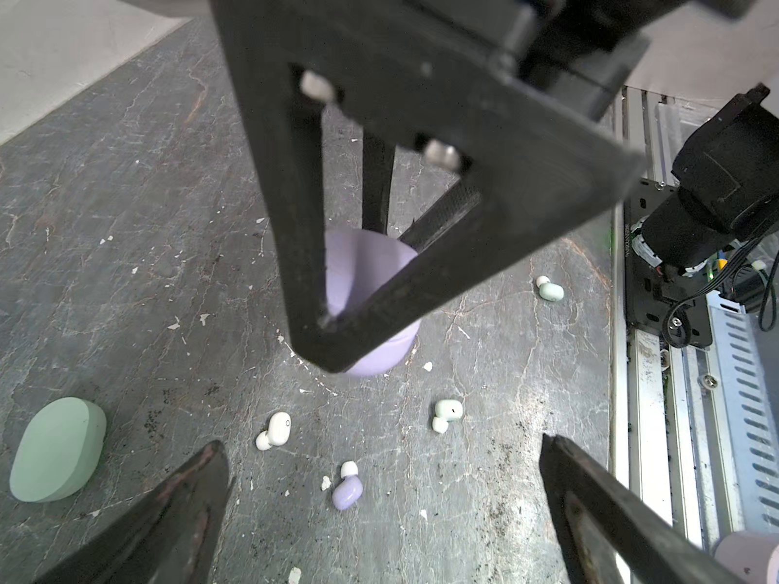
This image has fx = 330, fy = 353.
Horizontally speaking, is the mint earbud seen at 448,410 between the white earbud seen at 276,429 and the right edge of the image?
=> yes
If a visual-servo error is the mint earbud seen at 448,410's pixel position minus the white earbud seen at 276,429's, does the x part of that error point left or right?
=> right
